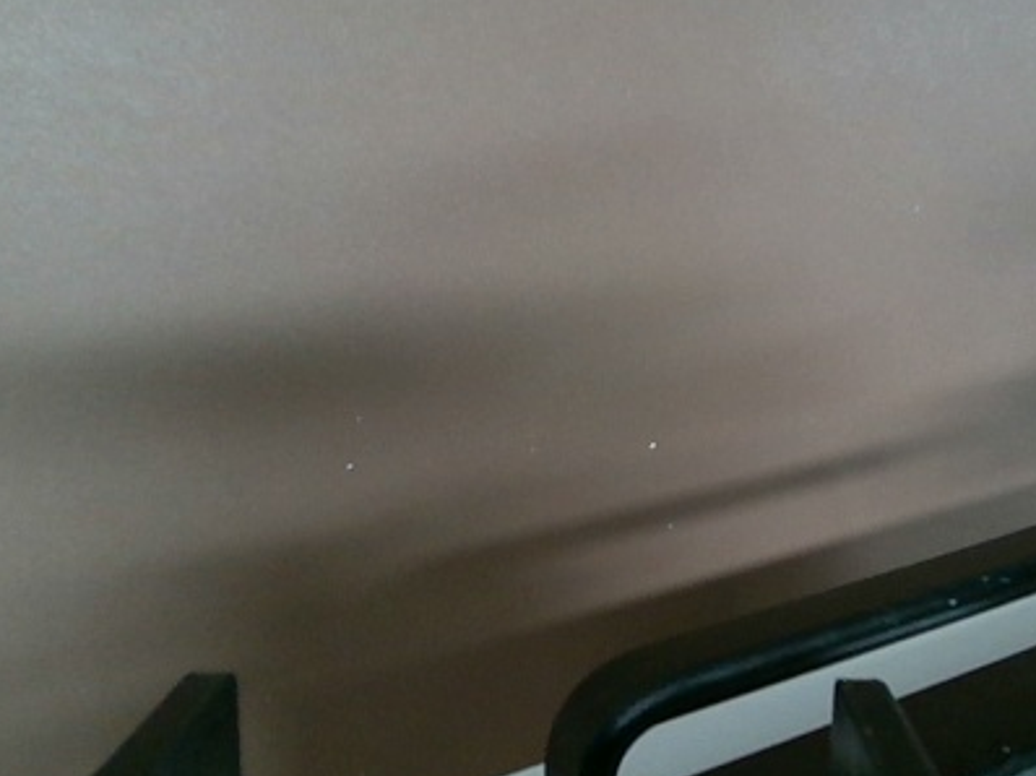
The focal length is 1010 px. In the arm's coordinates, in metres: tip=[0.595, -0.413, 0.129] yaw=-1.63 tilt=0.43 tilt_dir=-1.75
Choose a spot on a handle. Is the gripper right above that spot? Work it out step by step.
Handle: at (659, 683)
Where the gripper would land: (365, 478)
Error right in the picture ≈ 0.025 m
Error up in the picture ≈ -0.006 m
Picture right, in the arm's axes = (cos(yaw), sin(yaw)) = (cos(-1.63), sin(-1.63)) = (-0.059, -0.998)
Picture up, in the arm's axes = (-sin(yaw), cos(yaw)) = (0.998, -0.059)
Move = error right × picture right + error up × picture up = 0.025 × (-0.059, -0.998) + (-0.006) × (0.998, -0.059) = (-0.007, -0.025) m
New position = tip + move = (0.595, -0.413) + (-0.007, -0.025) = (0.588, -0.438) m
Length of the move = √((-0.007)² + (-0.025)²) = 0.026 m
Lined up (within 0.02 m)? 0.026 ≥ 0.02, so no
